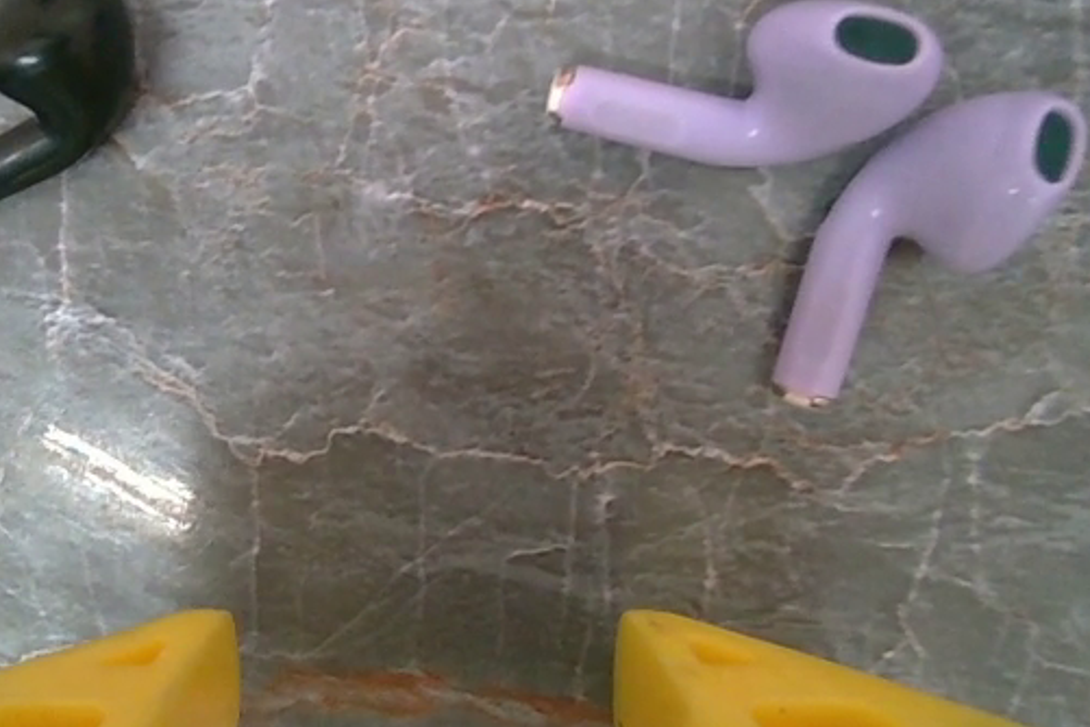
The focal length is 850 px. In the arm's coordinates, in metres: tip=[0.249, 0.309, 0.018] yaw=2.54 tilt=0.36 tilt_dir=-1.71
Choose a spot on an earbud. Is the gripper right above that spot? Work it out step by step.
Earbud: at (57, 35)
Spot straight below the gripper: (429, 635)
Gap right in the image ≈ -0.034 m
Gap up in the image ≈ 0.064 m
Image right, in the arm's axes = (cos(yaw), sin(yaw)) = (cos(2.54), sin(2.54)) = (-0.824, 0.566)
Image up, in the arm's axes = (-sin(yaw), cos(yaw)) = (-0.566, -0.824)
Move = gap right * image right + gap up * image up = -0.034 * (-0.824, 0.566) + 0.064 * (-0.566, -0.824) = (-0.008, -0.072) m
Goal = tip + move = (0.249, 0.309) + (-0.008, -0.072) = (0.241, 0.237) m
Length of the move = sqrt((-0.008)^2 + (-0.072)^2) = 0.072 m
Lined up (within 0.02 m)? 0.072 >= 0.02, so no
